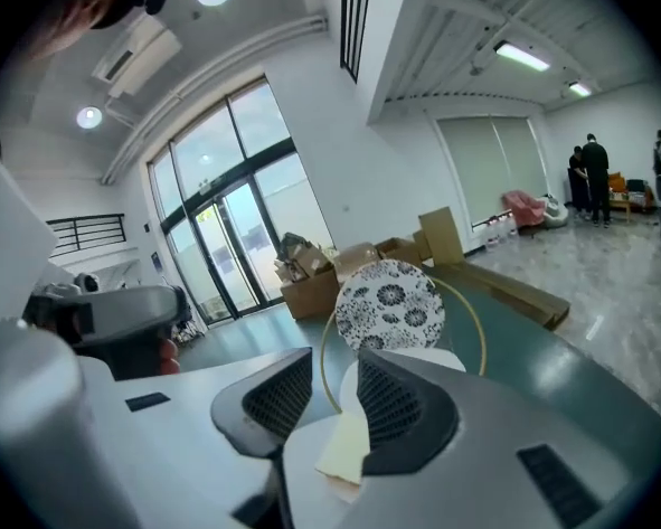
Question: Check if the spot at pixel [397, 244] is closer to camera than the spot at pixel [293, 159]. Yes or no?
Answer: yes

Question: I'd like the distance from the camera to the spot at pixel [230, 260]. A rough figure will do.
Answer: 10 ft

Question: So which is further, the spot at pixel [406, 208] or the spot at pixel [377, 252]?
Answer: the spot at pixel [406, 208]

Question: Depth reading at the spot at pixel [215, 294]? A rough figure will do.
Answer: 10 ft

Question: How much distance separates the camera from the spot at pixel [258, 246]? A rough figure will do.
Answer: 10 ft

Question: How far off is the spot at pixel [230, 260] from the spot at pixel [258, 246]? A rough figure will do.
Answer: 2 ft

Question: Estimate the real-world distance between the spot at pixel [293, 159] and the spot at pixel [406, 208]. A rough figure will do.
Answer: 7 ft

